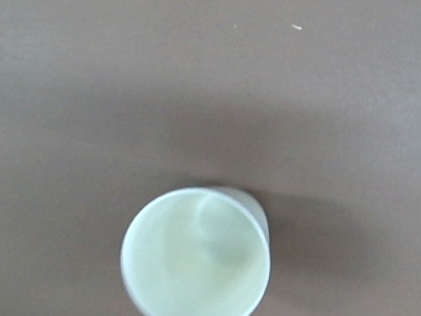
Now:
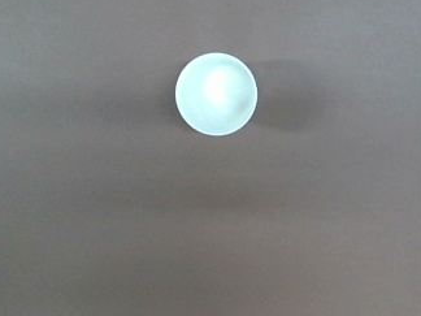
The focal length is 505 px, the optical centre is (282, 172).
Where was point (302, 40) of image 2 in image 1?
[357, 174]
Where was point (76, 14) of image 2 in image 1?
[10, 63]
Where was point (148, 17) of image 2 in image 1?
[121, 89]
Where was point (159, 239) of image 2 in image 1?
out of view
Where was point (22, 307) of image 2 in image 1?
out of view
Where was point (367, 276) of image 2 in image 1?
out of view
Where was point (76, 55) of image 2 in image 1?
out of view
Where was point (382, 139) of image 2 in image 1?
out of view
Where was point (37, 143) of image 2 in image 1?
out of view
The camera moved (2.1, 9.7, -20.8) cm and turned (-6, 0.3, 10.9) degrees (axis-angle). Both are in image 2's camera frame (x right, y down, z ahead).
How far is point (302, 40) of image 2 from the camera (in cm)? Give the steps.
Match in image 1: (357, 174)
Lens distortion: small
Corrected for the turn = (357, 174) rotated by (6, -0.3, -10.9) degrees = (349, 107)
Shift in y = 107 − 40 = 67 px
Pixels from centre = 107 − 172 = -65 px
Depth = (focal length × move down − pixels from centre × move ahead) ÷ shift = (505 × 9.7 − (-65) × (-20.8)) ÷ 67 = (4898.5 − 1352) ÷ 67 = 3546.5 ÷ 67 = 52.9 cm
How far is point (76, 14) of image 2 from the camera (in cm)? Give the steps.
Match in image 1: (10, 63)
Lens distortion: small
Corrected for the turn = (10, 63) rotated by (6, -0.3, -10.9) degrees = (-21, 62)
Shift in x = -21 − 76 = -97 px
Pixels from centre = -21 − 282 = -303 px
Depth = (focal length × move right − pixels from centre × move ahead) ÷ shift = (505 × 2.1 − (-303) × (-20.8)) ÷ (-97) = (1060.5 − 6302.4) ÷ (-97) = -5241.9 ÷ (-97) = 54.0 cm
